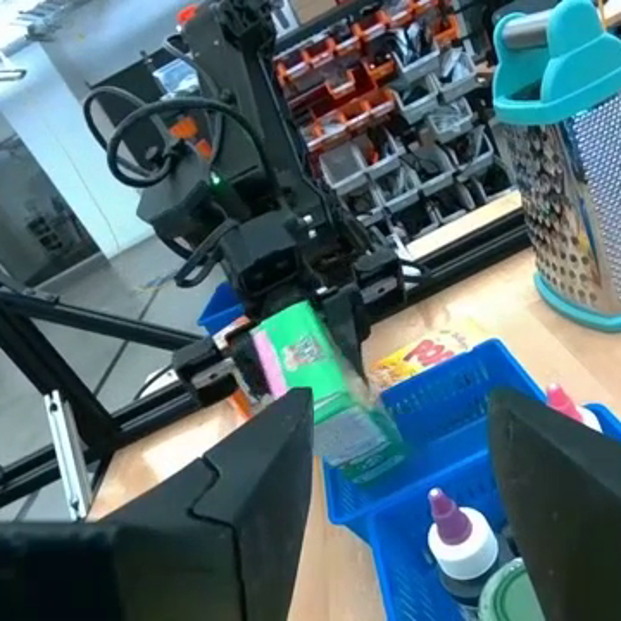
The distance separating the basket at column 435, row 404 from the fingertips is 33.2 cm.
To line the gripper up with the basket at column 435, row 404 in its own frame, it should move 5.9 cm to the right and 16.3 cm down.
